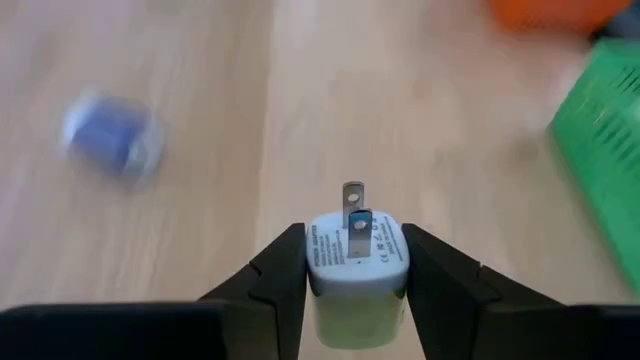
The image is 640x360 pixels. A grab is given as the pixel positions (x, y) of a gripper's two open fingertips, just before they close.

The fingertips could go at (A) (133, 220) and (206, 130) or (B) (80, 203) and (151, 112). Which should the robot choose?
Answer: B

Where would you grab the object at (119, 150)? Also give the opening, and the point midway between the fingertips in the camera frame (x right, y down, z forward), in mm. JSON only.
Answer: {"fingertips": [[69, 173], [167, 126]], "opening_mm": 54, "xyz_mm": [-109, -18, 175]}

